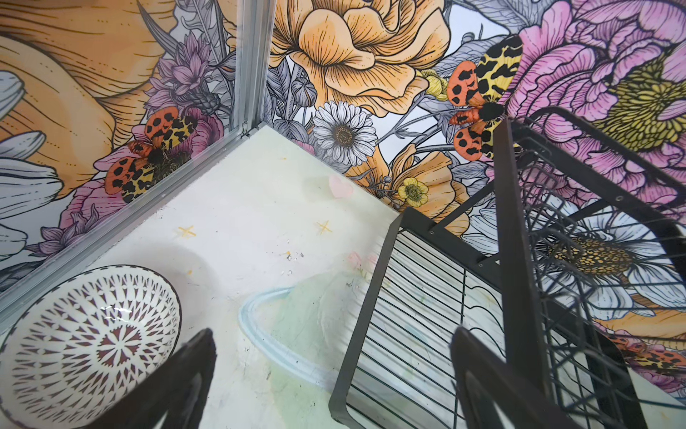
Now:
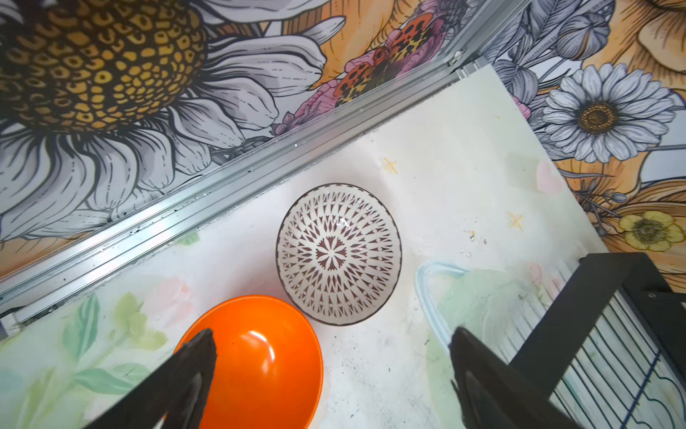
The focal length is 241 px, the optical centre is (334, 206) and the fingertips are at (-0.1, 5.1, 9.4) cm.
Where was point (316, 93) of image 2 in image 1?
[74, 199]
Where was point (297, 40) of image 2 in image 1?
out of view
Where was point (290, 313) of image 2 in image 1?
out of view
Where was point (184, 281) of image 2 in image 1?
out of view
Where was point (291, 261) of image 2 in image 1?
[47, 382]
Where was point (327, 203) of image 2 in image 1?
[92, 296]
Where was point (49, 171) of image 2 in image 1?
out of view
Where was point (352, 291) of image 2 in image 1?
[147, 372]
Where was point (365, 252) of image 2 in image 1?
[161, 323]
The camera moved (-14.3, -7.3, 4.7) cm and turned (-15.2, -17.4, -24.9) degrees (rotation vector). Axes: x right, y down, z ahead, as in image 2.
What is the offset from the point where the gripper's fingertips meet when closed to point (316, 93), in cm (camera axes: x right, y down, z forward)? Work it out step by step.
In image 1: (74, 199)
Lens distortion: small
Corrected for the turn = (74, 199) rotated by (15.2, 17.4, 24.9) degrees = (214, 62)
Shift in x = 214 − 316 = -102 px
Pixels from centre = 214 − 334 = -120 px
Depth = (focal length × move right − pixels from centre × move ahead) ÷ shift = (241 × (-14.3) − (-120) × 4.7) ÷ (-102) = (-3446.3 − (-564)) ÷ (-102) = -2882.3 ÷ (-102) = 28.3 cm
Right of the camera ≈ -2.1 cm
Down from the camera ≈ -12.4 cm
From the fingertips = (right, down, depth) − fingertips = (-2.1, -12.4, 28.3) − (-0.1, 5.1, 9.4) = (-2.0, -17.5, 18.9) cm
If I closed now, would that point be between the fingertips? no
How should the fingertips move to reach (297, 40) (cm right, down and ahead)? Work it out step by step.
In image 1: out of view, so can't triangulate
Depth by eye ≈ 19.1 cm
Right of the camera ≈ -2.9 cm
Down from the camera ≈ -12.3 cm
From the fingertips = (right, down, depth) − fingertips = (-2.9, -12.3, 19.1) − (-0.1, 5.1, 9.4) = (-2.8, -17.4, 9.7) cm
If I closed now, would that point be between the fingertips? no
